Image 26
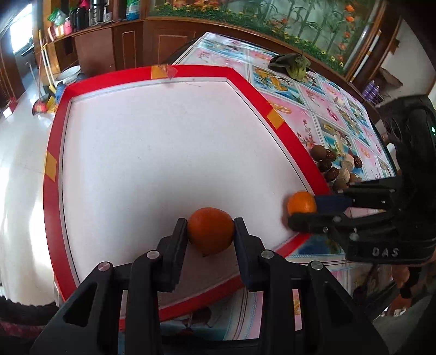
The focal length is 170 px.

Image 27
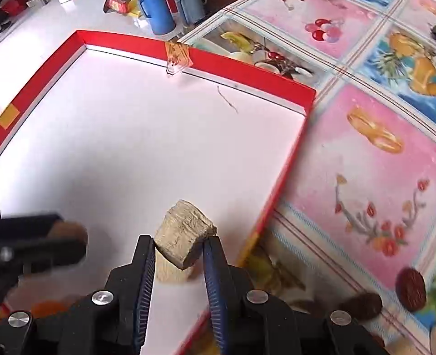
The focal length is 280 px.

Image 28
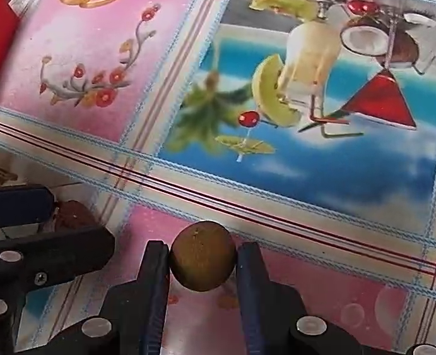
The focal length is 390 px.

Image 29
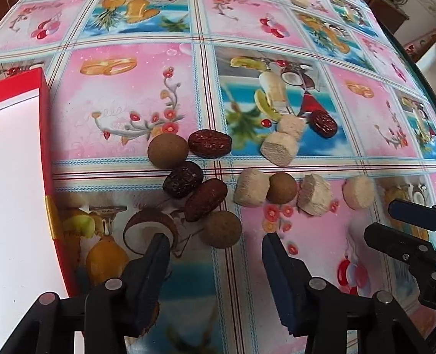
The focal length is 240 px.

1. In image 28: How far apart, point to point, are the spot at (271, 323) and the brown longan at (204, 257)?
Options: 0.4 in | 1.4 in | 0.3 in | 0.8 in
1.4 in
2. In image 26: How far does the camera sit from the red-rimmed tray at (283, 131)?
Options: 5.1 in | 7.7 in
7.7 in
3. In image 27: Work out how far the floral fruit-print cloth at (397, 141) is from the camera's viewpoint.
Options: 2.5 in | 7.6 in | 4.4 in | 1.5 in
7.6 in
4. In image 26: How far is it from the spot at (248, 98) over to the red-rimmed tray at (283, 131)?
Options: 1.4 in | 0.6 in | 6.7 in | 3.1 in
3.1 in
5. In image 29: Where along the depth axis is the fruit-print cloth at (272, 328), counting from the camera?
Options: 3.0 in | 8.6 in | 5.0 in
5.0 in
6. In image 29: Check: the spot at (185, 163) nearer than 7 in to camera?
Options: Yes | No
Yes
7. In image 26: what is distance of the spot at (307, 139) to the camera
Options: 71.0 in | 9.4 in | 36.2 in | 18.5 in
9.4 in
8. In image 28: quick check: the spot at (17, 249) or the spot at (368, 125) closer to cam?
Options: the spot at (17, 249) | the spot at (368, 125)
the spot at (17, 249)
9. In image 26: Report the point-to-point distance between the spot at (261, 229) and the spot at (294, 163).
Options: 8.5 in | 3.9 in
3.9 in
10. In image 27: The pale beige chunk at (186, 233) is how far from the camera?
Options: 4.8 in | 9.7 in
4.8 in
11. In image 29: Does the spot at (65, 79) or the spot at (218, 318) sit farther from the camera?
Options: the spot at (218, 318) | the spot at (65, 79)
the spot at (65, 79)
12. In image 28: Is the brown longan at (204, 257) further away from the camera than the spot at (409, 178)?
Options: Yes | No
No
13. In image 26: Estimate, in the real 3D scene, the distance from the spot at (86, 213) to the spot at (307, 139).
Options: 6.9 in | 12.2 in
12.2 in
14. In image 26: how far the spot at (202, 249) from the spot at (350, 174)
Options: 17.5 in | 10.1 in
10.1 in
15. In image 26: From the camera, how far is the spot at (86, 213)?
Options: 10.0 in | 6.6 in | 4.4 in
4.4 in
